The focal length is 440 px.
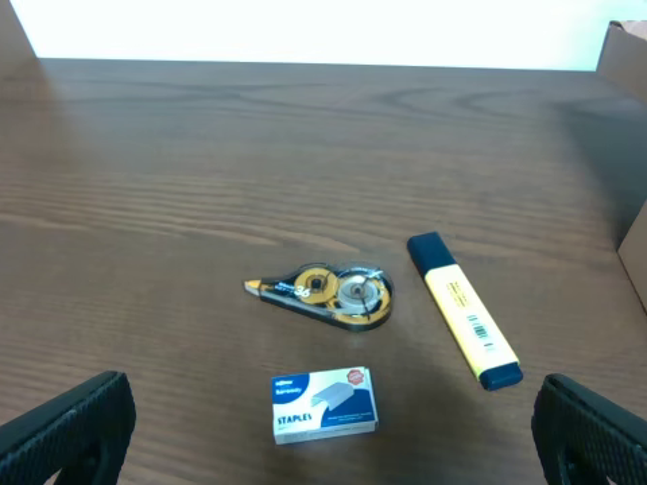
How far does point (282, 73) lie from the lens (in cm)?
56.5

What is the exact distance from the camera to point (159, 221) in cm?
35.8

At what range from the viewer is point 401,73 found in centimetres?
55.1

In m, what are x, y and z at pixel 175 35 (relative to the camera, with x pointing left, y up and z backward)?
(0.198, 0.278, -0.588)

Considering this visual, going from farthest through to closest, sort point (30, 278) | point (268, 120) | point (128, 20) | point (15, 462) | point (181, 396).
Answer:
point (128, 20) > point (268, 120) > point (30, 278) > point (181, 396) > point (15, 462)

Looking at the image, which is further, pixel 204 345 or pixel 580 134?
pixel 580 134

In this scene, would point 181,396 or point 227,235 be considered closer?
point 181,396

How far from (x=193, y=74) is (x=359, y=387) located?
49.1cm

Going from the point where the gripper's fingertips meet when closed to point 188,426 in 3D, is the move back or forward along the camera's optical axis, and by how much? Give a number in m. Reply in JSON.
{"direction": "forward", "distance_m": 0.137}

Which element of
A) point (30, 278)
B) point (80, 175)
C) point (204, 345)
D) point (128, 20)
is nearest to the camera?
point (204, 345)

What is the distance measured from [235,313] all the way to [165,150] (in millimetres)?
228

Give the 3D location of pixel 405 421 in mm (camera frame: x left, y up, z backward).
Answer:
(-43, -94, -229)

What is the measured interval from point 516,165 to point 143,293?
13.07 inches

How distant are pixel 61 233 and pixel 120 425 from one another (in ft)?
1.025

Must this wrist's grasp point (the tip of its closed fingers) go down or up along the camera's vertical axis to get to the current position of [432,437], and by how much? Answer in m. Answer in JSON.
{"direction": "down", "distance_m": 0.066}

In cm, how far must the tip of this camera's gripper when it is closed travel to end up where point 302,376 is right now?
14.5

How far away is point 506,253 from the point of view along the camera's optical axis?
0.315 m

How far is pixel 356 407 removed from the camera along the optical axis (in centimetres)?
22.1

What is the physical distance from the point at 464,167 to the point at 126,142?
339 mm

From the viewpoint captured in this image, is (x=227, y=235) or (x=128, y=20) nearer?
(x=227, y=235)

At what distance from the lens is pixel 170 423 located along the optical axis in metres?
0.234

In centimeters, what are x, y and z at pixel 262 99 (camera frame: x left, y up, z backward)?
(7.2, 16.8, -51.3)

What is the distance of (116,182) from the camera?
0.401 m

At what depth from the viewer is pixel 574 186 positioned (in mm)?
369

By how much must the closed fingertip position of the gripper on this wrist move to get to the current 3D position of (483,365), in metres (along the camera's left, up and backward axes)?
(-0.087, -0.034, -0.142)

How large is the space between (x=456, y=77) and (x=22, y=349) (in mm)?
515

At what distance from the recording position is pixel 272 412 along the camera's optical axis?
221mm
